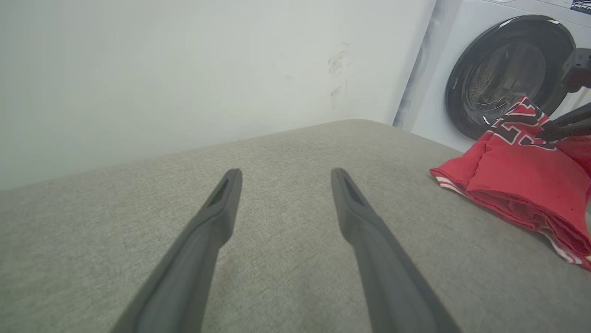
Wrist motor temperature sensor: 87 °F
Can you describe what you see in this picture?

Two gripper fingers reach over a grey surface in front of a pale wall, with a crumpled red garment and a white front-loading machine with a dark round door on the right.

Kindly provide the distance between the dark round door located at (503,74) and the pale wall located at (184,69). (Unit: millimetres)

1009

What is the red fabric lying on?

The grey surface

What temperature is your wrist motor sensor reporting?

87 °F

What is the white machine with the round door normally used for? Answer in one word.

Laundry

